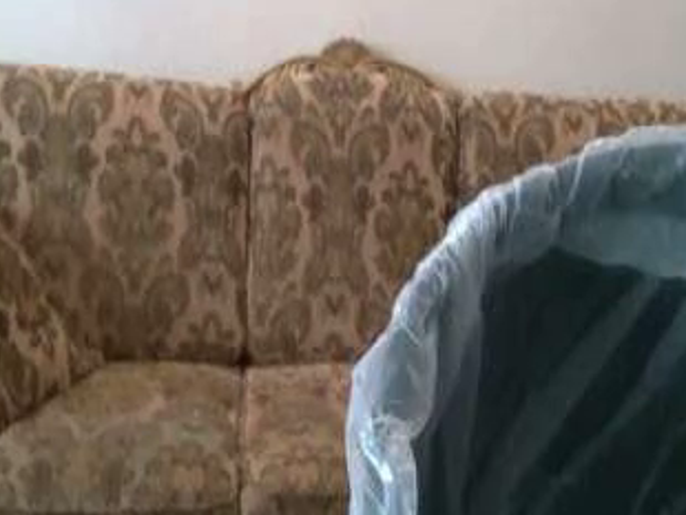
Please report the distance between the lens and point (211, 20). Measure in feet.
Answer: It's 7 ft away.
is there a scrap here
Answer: no
